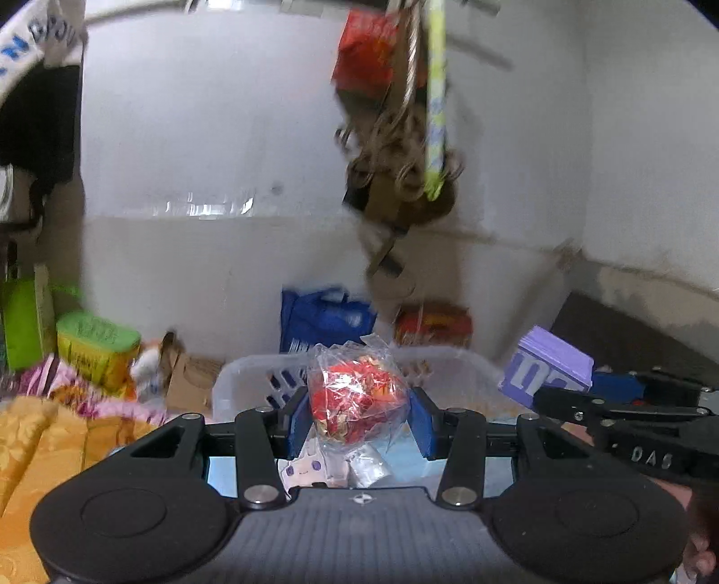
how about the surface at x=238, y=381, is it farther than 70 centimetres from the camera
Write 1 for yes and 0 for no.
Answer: 0
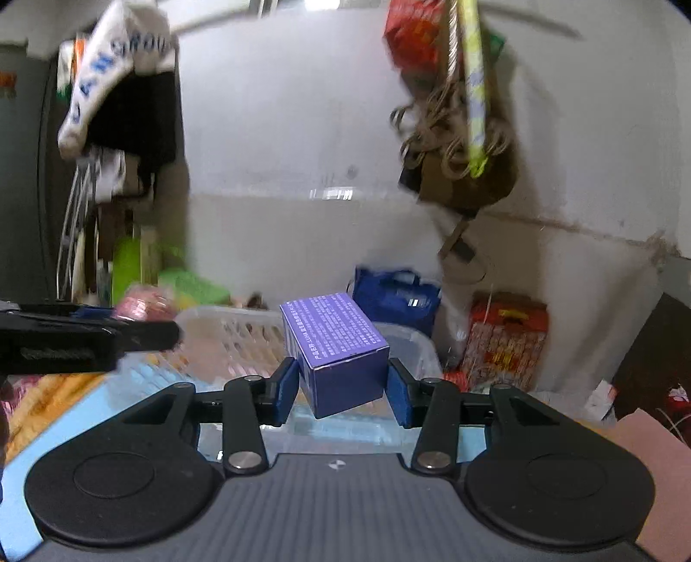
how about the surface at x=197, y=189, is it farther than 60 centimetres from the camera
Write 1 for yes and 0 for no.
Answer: 1
